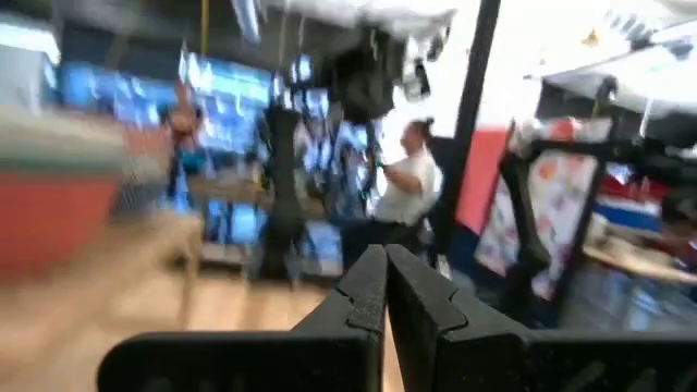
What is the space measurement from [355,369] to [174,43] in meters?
5.09

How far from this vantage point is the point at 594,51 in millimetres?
3150

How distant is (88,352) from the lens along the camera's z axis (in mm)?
444

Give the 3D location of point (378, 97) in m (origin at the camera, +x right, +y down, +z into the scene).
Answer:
(0.035, -0.138, 0.477)

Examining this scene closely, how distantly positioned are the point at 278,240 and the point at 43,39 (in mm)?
4816

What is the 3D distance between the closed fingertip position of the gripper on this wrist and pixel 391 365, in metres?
0.51

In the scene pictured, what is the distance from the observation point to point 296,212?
76.4 centimetres

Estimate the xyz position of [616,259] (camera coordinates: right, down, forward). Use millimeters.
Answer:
(2272, 519, 2991)

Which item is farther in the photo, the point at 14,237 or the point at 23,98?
the point at 23,98

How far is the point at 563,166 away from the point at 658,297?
63.89 inches

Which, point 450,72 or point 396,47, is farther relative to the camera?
point 450,72

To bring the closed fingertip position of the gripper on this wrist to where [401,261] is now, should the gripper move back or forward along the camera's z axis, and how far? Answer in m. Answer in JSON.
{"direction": "back", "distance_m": 0.020}

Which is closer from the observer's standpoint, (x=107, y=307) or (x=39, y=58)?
(x=107, y=307)

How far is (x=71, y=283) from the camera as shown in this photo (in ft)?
0.77

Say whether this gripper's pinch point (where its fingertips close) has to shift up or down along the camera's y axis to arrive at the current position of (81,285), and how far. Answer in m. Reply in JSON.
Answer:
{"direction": "down", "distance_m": 0.039}

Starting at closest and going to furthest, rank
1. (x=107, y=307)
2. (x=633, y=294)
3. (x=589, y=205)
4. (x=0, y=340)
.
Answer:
(x=0, y=340), (x=107, y=307), (x=589, y=205), (x=633, y=294)

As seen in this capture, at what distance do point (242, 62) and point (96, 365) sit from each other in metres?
4.63

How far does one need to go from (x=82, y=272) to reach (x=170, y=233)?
137 millimetres

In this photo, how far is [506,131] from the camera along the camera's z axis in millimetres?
3657

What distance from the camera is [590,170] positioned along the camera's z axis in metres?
2.60

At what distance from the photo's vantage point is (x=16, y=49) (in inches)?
145.08

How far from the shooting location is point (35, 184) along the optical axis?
204 millimetres

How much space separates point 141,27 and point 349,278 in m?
5.16

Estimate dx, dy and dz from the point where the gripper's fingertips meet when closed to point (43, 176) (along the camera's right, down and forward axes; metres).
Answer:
(-0.193, -0.032, 0.096)

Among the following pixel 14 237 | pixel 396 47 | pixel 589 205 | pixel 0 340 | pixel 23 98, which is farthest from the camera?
pixel 23 98

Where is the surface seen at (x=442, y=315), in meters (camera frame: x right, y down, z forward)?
(0.016, 0.021, 0.063)

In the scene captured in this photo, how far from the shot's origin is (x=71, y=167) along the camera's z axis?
0.22 meters
